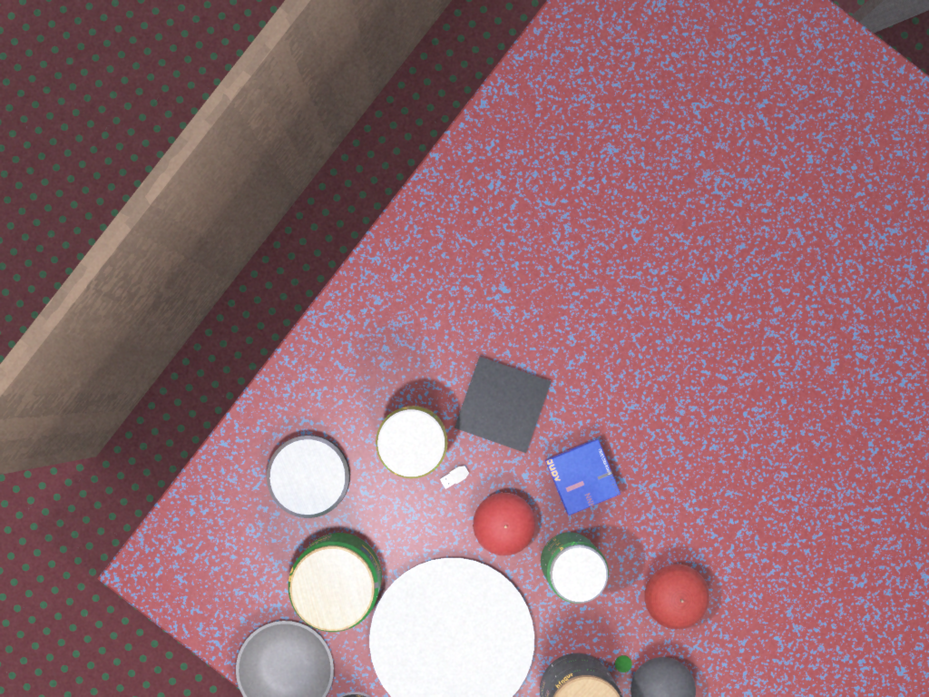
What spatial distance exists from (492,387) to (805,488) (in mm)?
346

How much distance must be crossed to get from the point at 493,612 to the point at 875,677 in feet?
1.339

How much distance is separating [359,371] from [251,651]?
1.019 feet

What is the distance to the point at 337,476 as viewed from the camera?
1804 millimetres

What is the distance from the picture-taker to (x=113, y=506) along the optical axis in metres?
2.570

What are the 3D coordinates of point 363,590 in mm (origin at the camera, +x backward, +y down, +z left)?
(-1704, 235, 98)

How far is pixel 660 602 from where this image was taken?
178.3 cm

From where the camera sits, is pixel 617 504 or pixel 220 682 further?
pixel 220 682

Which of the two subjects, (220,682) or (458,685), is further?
(220,682)

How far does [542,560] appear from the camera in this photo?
70.65 inches

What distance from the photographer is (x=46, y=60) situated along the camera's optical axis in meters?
2.585

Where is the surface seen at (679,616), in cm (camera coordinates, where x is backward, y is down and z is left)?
(-178.2, 27.2, -21.8)

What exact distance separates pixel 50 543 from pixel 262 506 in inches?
33.04

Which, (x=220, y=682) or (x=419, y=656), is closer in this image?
(x=419, y=656)

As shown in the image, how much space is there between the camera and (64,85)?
101.75 inches

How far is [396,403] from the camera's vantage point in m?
1.841

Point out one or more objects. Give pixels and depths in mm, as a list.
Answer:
- tile (503, 405): 1834 mm
- coin (623, 663): 1836 mm

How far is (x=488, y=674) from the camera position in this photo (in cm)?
182.9
